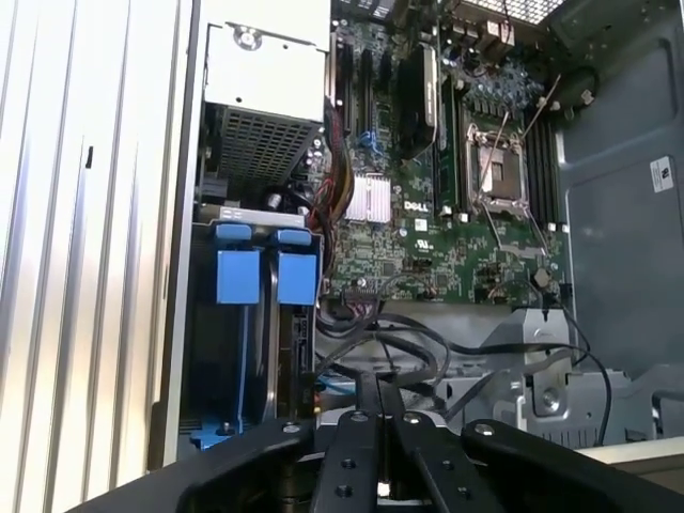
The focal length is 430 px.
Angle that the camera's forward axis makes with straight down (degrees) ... 25
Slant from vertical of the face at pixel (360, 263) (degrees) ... 87
